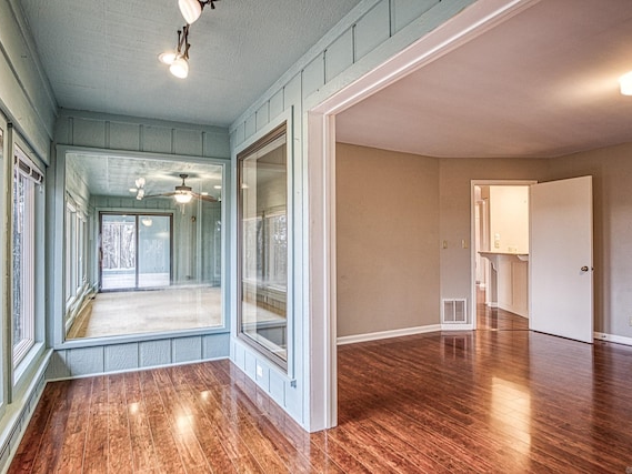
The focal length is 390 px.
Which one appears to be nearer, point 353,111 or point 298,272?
point 298,272

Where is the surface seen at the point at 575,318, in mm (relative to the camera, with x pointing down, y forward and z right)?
(1057, 5205, 3383)

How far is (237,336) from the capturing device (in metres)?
4.11

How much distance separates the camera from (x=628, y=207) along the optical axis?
5.06m

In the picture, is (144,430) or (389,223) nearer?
(144,430)

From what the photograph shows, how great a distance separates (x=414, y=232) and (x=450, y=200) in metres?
0.79

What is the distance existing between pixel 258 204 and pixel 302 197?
3.67 ft

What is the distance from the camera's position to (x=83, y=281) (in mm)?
4251

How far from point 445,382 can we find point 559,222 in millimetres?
3218

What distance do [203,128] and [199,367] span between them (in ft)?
8.38

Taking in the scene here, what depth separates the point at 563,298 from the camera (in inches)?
211

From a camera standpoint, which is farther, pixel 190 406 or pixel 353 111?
pixel 353 111

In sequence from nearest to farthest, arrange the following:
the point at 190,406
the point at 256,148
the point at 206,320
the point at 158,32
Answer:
the point at 158,32
the point at 190,406
the point at 256,148
the point at 206,320

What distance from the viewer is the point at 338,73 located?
2358 millimetres

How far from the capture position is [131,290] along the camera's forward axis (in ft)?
14.1

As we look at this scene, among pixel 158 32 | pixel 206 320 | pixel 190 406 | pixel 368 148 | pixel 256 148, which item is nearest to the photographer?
pixel 158 32

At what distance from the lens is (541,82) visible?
3136mm

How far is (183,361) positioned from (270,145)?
244 cm

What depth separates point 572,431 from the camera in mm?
2646

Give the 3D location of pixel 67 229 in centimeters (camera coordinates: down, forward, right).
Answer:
(-8, 374, -242)

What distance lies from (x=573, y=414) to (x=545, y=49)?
101 inches

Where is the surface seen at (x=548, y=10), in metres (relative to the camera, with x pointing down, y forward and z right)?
(-1.25, 2.19, 1.27)

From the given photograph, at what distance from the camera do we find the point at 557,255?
5453 millimetres
